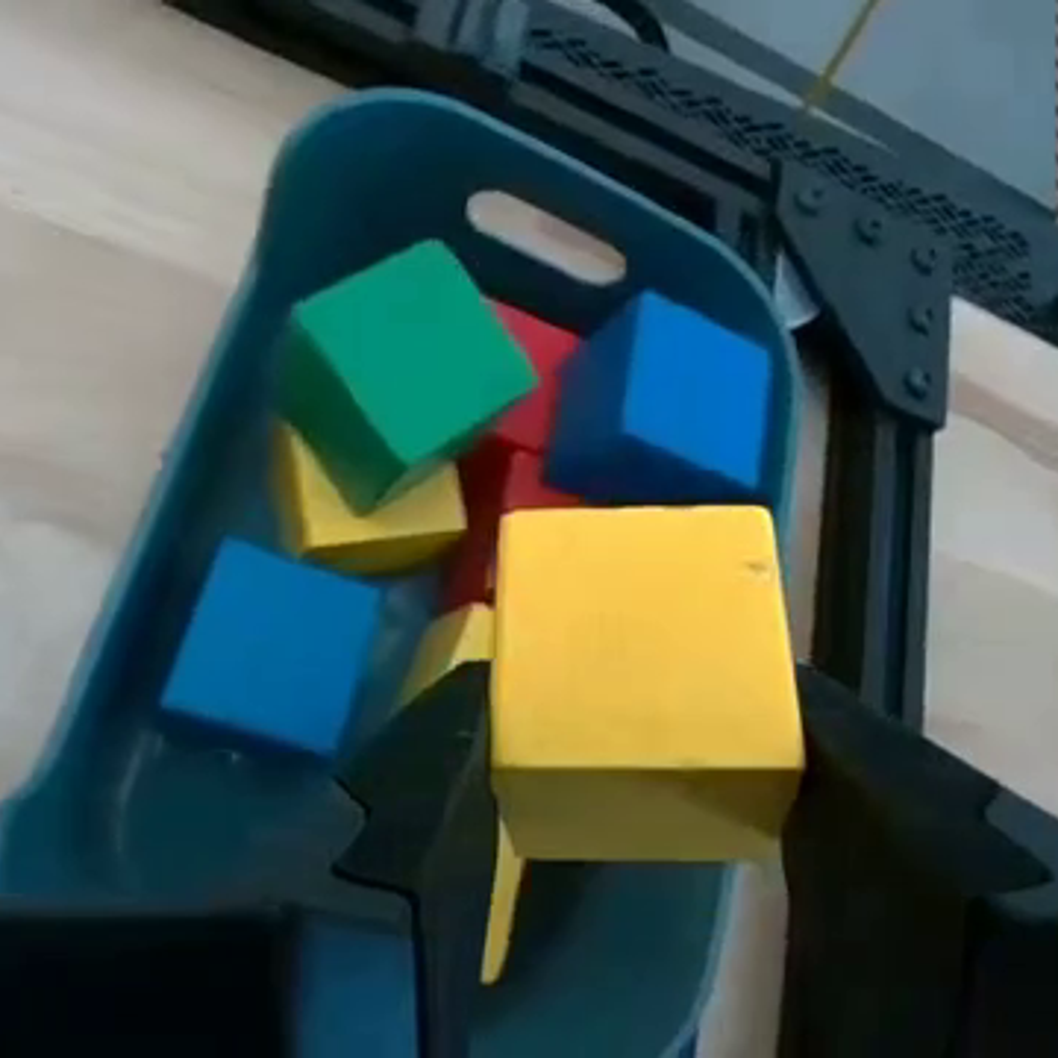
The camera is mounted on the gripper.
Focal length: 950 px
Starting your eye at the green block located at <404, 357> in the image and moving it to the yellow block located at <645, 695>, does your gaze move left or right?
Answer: right
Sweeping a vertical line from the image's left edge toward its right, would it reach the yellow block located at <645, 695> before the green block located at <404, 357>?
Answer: no
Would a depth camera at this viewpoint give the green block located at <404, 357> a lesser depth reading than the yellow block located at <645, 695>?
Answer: no
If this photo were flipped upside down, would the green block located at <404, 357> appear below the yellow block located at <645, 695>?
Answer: yes
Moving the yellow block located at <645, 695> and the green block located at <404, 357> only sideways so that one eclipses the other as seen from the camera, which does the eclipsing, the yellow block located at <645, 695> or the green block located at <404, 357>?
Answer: the yellow block
